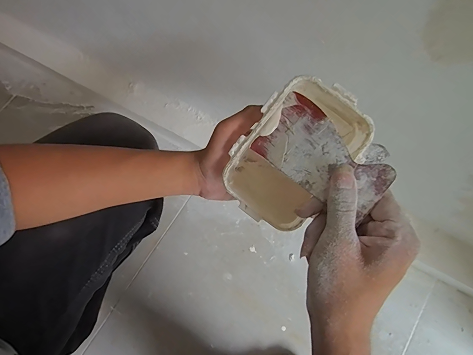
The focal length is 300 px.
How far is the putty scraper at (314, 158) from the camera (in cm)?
26.7
